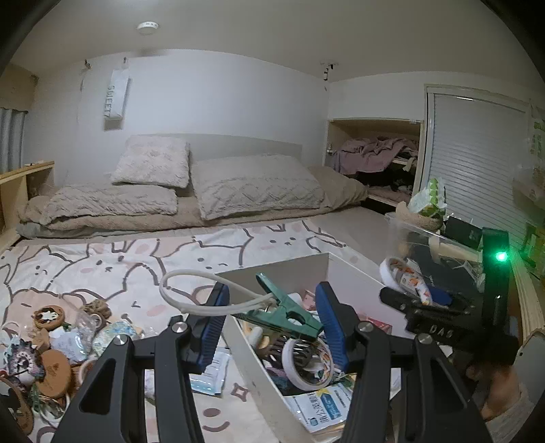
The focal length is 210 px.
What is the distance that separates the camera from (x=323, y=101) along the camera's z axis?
54.30 inches

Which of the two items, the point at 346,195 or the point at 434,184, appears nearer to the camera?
the point at 434,184

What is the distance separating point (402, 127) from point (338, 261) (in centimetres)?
116.9

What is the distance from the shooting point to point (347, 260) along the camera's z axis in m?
0.647

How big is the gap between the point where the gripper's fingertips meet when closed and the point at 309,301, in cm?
31.9

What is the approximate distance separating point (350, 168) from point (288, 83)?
2.493 ft

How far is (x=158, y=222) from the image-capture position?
75.0 cm

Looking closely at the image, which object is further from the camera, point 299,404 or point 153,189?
point 153,189

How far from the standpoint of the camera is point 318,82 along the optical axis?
129.0 centimetres

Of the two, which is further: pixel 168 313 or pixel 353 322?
pixel 168 313

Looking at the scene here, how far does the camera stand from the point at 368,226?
3.108 feet

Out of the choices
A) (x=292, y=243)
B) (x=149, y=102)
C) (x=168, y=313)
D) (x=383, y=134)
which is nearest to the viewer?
(x=168, y=313)

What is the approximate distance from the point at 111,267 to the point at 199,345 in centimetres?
59.8

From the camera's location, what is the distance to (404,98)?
0.848 m

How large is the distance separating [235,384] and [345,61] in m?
1.551

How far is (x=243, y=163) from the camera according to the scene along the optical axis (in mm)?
1083

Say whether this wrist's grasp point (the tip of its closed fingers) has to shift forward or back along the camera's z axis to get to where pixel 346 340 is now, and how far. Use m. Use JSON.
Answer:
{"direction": "back", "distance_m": 0.062}

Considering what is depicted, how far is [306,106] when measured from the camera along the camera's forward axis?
134.0cm

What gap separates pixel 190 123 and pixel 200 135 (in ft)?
0.329

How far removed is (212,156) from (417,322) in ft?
4.182

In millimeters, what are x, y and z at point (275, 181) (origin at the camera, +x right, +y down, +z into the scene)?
(31, -254, 1030)

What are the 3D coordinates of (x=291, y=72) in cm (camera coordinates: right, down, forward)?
(16.3, -115.2, 117.7)

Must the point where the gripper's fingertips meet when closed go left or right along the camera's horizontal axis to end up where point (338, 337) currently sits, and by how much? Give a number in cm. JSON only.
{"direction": "right", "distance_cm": 2.8}

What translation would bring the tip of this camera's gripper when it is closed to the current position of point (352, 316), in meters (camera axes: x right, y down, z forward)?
(0.037, 0.002, -0.049)

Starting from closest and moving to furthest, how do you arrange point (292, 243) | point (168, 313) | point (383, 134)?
point (168, 313) → point (292, 243) → point (383, 134)

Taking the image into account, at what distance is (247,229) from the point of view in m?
0.807

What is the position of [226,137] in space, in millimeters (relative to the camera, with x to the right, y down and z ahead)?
(-267, -589, 1178)
